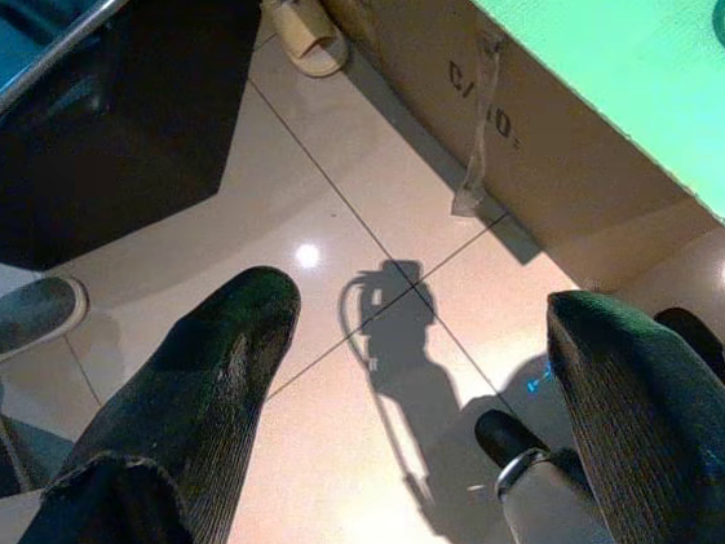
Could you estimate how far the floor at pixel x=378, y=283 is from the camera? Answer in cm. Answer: Around 77.4 centimetres
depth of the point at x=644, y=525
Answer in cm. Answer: Around 6.6 centimetres
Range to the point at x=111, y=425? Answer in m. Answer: Around 0.064 metres
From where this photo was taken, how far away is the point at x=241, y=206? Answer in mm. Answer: Around 842 millimetres
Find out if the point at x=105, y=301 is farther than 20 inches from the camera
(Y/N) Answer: Y
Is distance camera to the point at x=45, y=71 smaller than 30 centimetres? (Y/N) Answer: N
